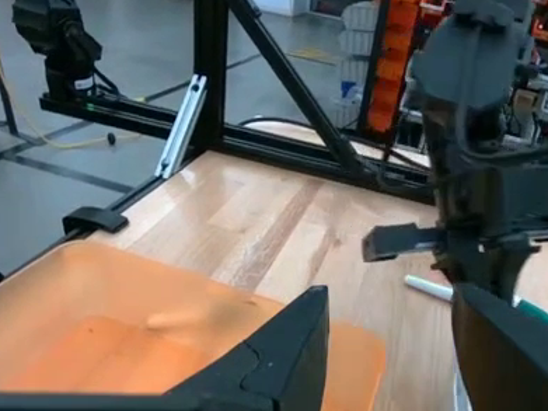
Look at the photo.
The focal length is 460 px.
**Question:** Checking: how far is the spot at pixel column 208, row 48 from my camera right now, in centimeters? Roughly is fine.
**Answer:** about 62 cm

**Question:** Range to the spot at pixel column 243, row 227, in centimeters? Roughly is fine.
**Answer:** about 52 cm

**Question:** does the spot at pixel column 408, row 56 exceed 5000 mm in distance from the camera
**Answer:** no

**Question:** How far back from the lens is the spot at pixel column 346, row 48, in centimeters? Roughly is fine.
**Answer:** about 266 cm

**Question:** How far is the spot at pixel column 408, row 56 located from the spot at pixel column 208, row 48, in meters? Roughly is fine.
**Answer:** about 1.91 m

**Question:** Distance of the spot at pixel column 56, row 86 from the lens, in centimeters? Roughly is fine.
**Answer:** about 74 cm

